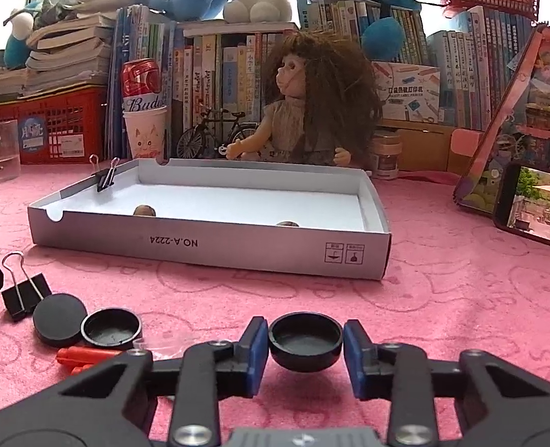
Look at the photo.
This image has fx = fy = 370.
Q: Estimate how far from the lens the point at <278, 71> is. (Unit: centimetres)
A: 55.4 cm or so.
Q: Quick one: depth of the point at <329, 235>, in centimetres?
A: Approximately 25.0 cm.
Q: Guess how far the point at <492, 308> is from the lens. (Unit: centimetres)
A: Its depth is about 22.0 cm.
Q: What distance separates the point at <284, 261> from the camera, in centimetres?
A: Around 26.0 cm.
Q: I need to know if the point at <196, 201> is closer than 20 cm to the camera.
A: no
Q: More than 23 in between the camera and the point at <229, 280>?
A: no
